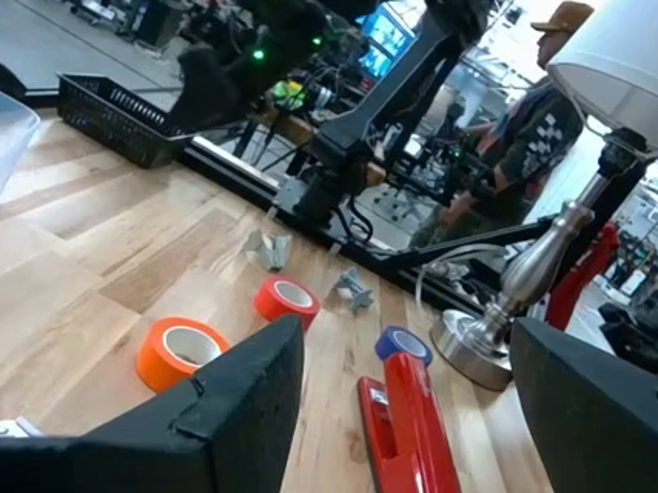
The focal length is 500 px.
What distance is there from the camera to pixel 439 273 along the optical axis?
0.83 m

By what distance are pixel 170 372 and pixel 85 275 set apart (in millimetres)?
132

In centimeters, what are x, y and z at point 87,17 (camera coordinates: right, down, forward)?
(-214.4, -203.5, 462.1)

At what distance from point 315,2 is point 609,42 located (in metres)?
0.29

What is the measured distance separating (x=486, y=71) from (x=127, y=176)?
150.69 inches

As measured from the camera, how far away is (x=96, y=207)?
20.36 inches

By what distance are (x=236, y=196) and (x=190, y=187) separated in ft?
0.27

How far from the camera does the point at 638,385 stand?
0.07 metres

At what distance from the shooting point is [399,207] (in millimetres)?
3565

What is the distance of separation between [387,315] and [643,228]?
13.312 feet

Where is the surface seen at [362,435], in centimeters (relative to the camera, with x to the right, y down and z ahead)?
(2.9, 16.0, 41.6)

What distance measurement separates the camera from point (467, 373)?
0.63 meters

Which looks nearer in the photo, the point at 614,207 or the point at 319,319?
the point at 319,319

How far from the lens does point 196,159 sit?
76.0cm

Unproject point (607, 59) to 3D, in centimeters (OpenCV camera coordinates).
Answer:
(26.8, -18.0, 46.4)

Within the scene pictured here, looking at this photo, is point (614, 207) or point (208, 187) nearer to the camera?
point (614, 207)

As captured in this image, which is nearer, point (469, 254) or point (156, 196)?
point (156, 196)

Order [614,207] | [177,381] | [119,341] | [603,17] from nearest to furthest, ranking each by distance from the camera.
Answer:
[177,381]
[119,341]
[603,17]
[614,207]

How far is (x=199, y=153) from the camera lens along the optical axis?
770 mm

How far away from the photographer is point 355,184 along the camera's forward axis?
2.450ft

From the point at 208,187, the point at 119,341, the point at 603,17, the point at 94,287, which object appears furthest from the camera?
the point at 208,187

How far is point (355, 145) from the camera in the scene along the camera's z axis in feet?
2.34

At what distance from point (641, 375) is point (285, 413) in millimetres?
60
